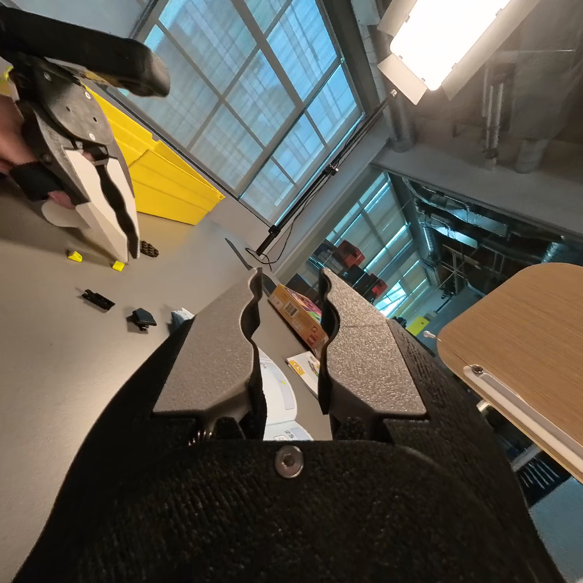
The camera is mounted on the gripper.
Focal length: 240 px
Q1. Tell me the distance from the camera to the surface at column 506, row 364.
A1. 0.31 m from the camera.

Q2. i need the depth for the surface at column 387, row 335
A2. It's 0.09 m away.

Q3. Looking at this photo, what's the depth of the surface at column 225, row 117?
A3. It's 2.65 m away.

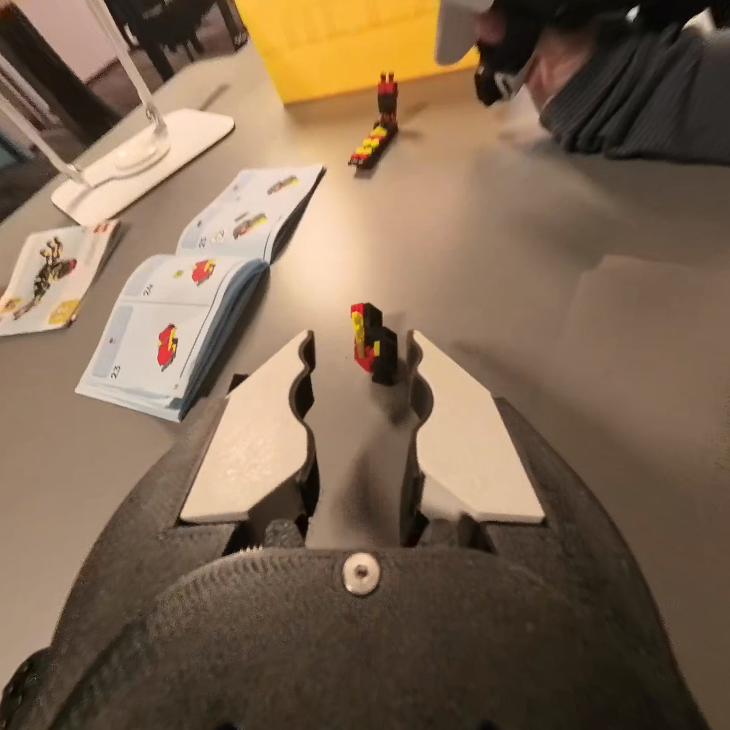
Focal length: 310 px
Q4. Tell me the distance from the camera to the surface at column 73, row 357.
A4. 0.24 m from the camera.

Q5. i need the depth for the surface at column 165, row 242
A5. It's 0.30 m away.

Q6. Looking at this photo, what's the depth of the surface at column 52, row 298?
A6. It's 0.28 m away.

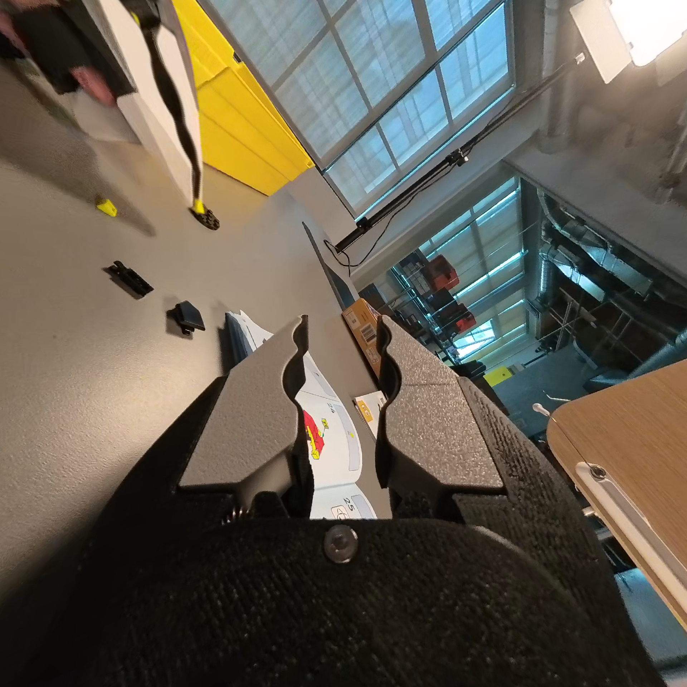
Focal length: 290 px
Q7. Tell me the distance from the camera to the surface at column 383, row 485.
A7. 0.27 m from the camera.

Q8. i need the depth for the surface at column 554, row 45
A8. It's 2.14 m away.

Q9. Looking at this photo, what's the depth of the surface at column 562, row 256?
A9. It's 3.92 m away.

